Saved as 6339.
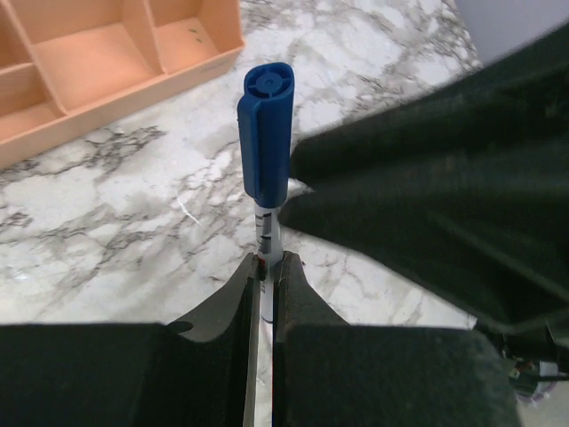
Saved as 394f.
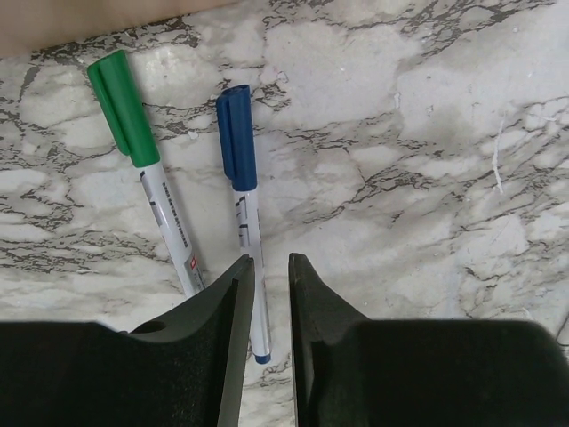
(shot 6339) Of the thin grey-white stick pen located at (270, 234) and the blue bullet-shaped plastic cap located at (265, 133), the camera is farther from the thin grey-white stick pen.
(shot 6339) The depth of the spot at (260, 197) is 10.3 cm.
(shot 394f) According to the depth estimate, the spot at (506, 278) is 20.7 cm from the camera.
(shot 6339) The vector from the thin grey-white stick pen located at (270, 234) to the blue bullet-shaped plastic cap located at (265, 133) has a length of 4.6 cm.
